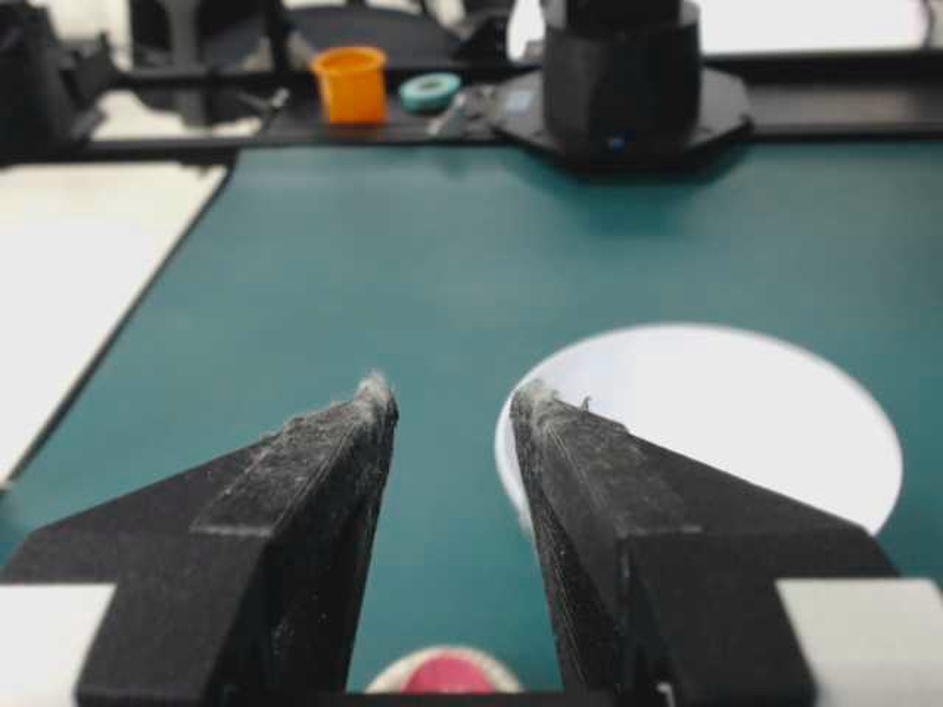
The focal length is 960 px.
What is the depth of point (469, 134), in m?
0.804
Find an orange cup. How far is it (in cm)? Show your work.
Position in the image: (351, 83)
Edge pixels: (317, 86), (385, 86)
Size in pixels = 385 - 317 = 68 px
Actual size ≈ 5.8 cm
Depth = focal length * actual size / size in pixels = 960 * 5.8 / 68 = 81.9 cm
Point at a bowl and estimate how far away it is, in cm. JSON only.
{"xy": [737, 414], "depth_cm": 44.3}
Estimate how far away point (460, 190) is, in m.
0.739
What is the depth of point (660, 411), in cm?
45.6
